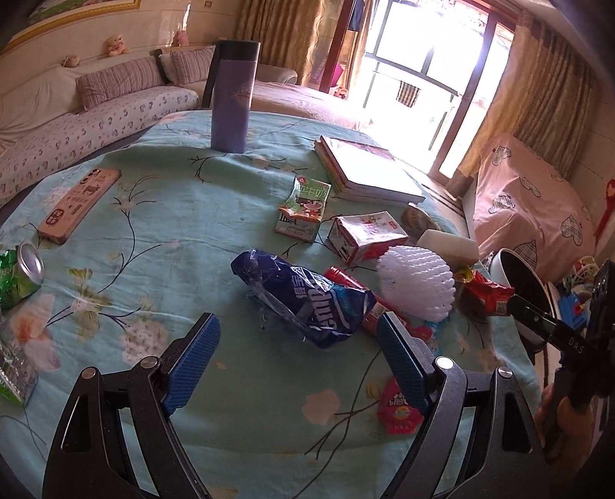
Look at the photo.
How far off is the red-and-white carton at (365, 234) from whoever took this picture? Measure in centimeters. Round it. 25 cm
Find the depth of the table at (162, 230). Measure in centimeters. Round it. 23 cm
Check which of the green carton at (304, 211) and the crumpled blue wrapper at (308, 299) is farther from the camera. the green carton
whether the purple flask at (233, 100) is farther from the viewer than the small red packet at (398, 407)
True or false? true
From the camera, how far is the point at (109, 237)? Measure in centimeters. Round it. 20 cm
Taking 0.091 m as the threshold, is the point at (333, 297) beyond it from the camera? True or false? true
